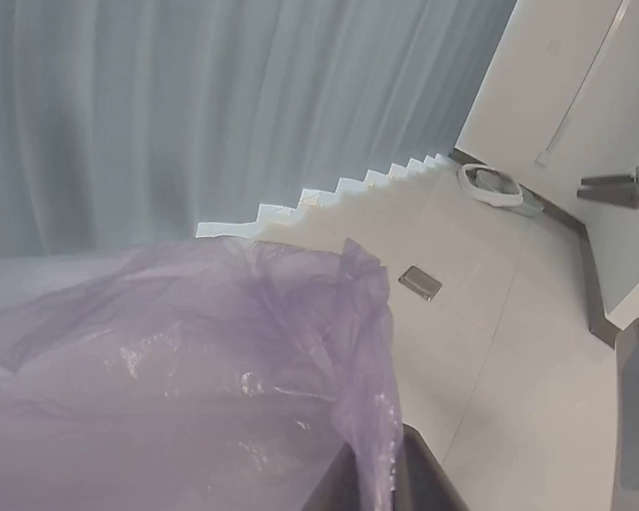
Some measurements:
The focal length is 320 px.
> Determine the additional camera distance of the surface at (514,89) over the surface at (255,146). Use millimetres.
788
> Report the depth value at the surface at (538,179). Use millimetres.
1685
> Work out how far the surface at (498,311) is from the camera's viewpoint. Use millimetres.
914
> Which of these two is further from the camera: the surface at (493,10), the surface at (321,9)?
surface at (493,10)
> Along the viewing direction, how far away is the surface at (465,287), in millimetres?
983
